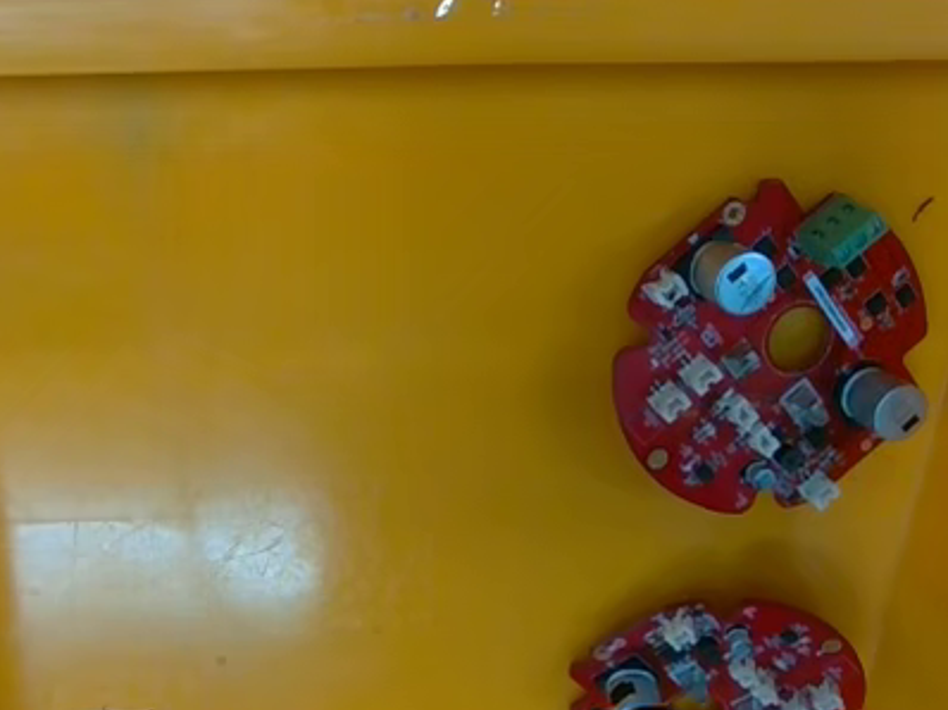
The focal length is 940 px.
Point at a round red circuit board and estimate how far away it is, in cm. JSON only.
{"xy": [703, 399], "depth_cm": 25.1}
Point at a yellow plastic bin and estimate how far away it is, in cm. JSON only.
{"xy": [244, 213], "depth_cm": 23.9}
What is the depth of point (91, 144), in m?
0.230
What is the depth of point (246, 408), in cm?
26.1
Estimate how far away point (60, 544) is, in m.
0.275
